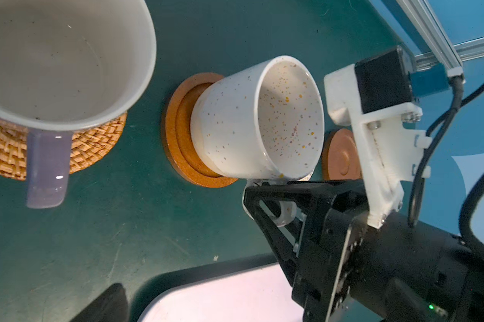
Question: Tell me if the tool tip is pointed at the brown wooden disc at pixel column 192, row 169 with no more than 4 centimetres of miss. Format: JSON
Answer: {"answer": false}

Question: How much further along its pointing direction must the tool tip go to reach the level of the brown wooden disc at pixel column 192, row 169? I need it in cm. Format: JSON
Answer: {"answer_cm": 14.3}

